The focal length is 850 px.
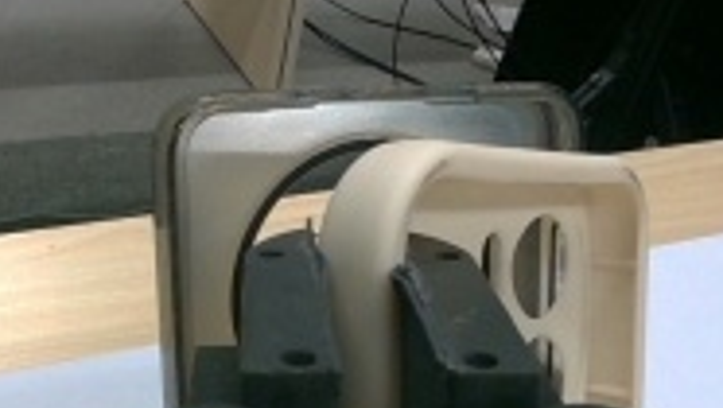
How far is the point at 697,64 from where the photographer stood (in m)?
1.475

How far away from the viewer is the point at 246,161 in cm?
12.4

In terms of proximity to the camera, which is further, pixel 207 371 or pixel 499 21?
pixel 499 21

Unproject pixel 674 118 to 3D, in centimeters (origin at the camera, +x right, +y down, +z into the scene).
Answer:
(53.9, -14.7, 152.9)

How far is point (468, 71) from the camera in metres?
2.044

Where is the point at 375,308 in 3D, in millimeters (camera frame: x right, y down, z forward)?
(1, 12, 99)

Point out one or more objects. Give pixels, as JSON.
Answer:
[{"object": "cream plastic phone case", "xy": [445, 235]}]

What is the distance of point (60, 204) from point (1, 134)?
0.241 meters

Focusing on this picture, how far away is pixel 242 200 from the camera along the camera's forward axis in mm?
124

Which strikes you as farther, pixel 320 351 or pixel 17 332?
pixel 17 332

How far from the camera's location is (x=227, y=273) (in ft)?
0.401

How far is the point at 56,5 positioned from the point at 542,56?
1168 millimetres

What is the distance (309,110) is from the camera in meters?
0.133

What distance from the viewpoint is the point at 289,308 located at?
0.089 metres

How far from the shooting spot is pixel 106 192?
144.5cm

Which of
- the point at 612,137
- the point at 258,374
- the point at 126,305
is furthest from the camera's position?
the point at 612,137

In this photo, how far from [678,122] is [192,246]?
5.018ft

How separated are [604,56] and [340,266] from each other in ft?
5.115
